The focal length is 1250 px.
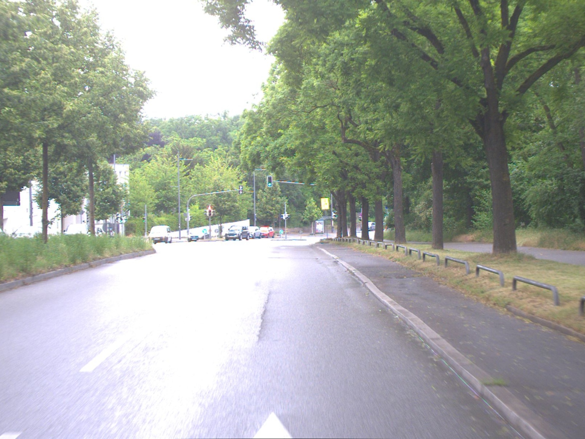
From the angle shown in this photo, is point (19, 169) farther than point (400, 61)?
Yes

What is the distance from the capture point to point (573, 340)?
1286cm

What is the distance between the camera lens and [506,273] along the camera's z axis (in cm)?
2115

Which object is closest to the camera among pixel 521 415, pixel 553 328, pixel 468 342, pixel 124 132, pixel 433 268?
pixel 521 415

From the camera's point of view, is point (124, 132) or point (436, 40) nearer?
point (436, 40)

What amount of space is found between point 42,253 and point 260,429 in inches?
694

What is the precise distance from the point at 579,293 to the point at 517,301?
832 mm

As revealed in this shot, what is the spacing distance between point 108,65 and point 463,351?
102 ft

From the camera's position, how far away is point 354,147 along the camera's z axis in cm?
5972

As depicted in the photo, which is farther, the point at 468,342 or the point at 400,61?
the point at 400,61

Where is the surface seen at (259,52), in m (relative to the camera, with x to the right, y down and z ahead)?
(-0.64, -3.16, 23.90)

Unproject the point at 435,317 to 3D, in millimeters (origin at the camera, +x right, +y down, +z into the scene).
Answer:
(1775, 1210, 15619)

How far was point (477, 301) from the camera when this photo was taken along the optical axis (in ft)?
61.4

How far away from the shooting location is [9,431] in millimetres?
8100

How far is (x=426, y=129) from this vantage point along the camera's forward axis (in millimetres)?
27023

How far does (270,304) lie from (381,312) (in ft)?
6.39

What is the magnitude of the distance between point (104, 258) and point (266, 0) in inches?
434

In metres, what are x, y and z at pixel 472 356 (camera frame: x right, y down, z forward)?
(1.65, 1.25, 11.52)

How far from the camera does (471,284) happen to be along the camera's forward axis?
21.2 m

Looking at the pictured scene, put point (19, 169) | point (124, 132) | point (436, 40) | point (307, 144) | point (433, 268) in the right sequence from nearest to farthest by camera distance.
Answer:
1. point (433, 268)
2. point (436, 40)
3. point (124, 132)
4. point (307, 144)
5. point (19, 169)

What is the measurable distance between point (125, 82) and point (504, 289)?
56.3 ft

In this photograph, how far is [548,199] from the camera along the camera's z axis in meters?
48.6

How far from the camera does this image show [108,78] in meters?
33.7
